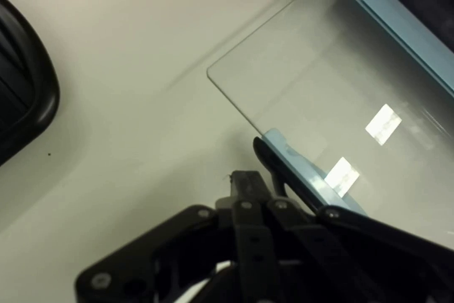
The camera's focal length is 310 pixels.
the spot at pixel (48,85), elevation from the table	2.9 centimetres.
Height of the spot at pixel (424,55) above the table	2.9 centimetres.
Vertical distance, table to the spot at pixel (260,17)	0.0 centimetres.
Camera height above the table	21.6 centimetres.
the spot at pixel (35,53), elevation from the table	2.9 centimetres.
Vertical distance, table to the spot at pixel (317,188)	4.1 centimetres.
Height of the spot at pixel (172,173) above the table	0.0 centimetres.
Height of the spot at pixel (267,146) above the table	3.3 centimetres.
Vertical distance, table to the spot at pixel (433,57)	3.0 centimetres.
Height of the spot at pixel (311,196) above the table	3.5 centimetres.
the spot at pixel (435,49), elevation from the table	3.1 centimetres.
